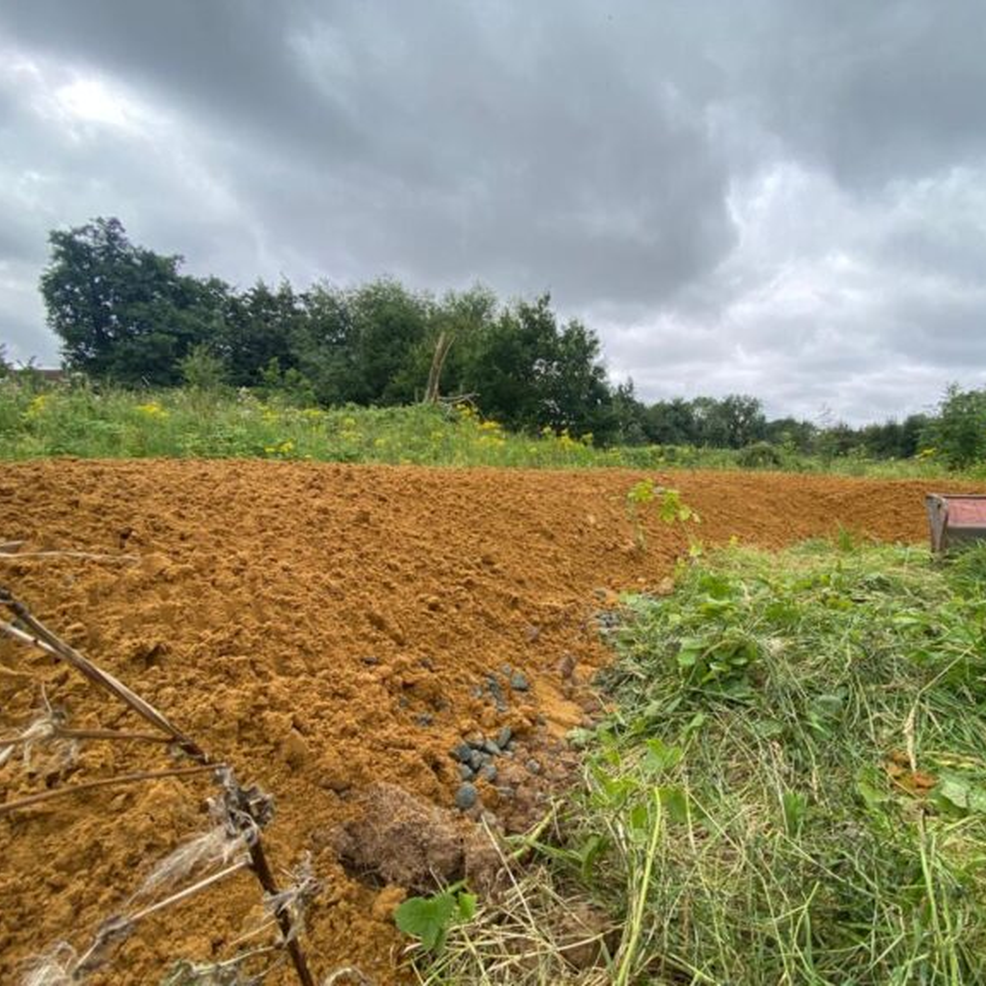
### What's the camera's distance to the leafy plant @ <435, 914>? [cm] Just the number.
52

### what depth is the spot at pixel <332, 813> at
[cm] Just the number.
56

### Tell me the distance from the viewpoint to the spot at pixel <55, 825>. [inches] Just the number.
20

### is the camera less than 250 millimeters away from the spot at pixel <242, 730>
no

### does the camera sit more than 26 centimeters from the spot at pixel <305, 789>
yes

